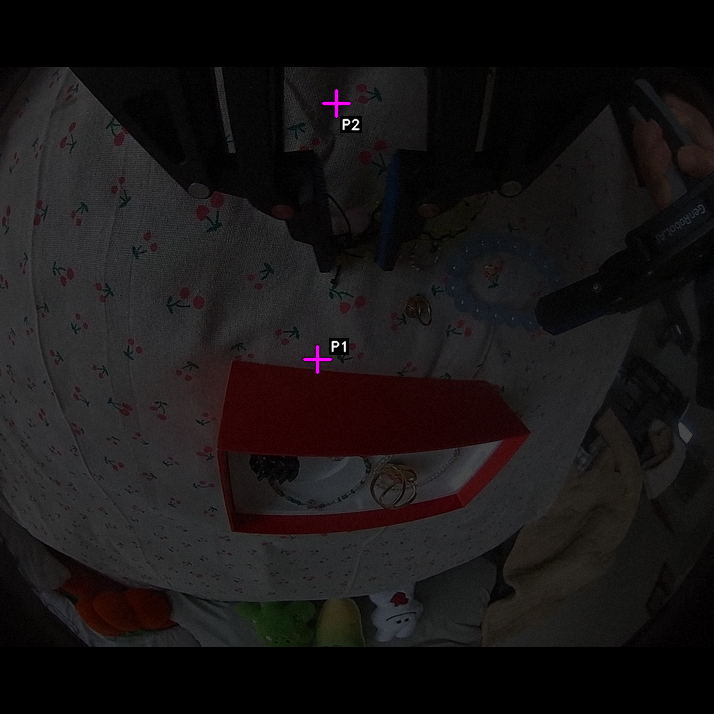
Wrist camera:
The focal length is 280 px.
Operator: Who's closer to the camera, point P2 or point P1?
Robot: point P2
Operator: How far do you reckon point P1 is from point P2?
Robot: roughly 0.123 m
